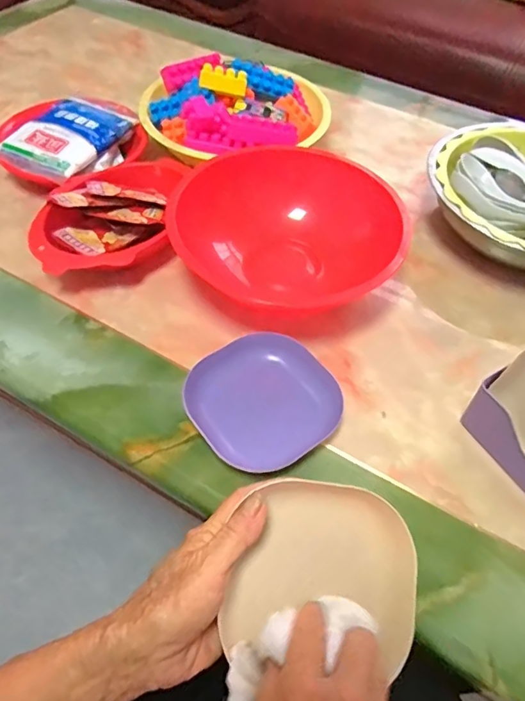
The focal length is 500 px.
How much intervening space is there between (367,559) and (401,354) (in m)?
0.237

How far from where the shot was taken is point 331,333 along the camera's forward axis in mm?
530

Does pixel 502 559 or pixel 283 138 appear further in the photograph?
pixel 283 138

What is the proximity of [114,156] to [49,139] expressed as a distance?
0.080 meters

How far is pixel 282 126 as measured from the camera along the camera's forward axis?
0.634 metres

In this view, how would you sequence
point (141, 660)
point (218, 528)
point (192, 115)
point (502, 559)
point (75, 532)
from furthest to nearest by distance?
1. point (75, 532)
2. point (192, 115)
3. point (502, 559)
4. point (218, 528)
5. point (141, 660)

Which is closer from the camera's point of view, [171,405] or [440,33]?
[171,405]

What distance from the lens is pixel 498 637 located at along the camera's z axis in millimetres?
367

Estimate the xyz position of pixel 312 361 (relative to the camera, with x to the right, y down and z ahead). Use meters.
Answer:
(0.048, 0.010, 0.481)

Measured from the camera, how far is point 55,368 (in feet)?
1.593

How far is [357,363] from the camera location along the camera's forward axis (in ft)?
1.672

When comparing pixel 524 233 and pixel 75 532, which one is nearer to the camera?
pixel 524 233

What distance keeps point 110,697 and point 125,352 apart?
11.70 inches

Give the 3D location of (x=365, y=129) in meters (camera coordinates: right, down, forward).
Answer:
(0.159, -0.342, 0.776)

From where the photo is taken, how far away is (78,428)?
0.463m

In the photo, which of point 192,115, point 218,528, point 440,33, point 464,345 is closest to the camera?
point 218,528

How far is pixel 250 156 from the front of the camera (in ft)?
1.884

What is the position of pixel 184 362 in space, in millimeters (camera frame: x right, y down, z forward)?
(-78, 12, 501)

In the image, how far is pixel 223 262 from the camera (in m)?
0.513

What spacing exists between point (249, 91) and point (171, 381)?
420 mm

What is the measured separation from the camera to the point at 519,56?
1229mm

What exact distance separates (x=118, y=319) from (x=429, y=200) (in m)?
0.447

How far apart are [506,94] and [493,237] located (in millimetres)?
871
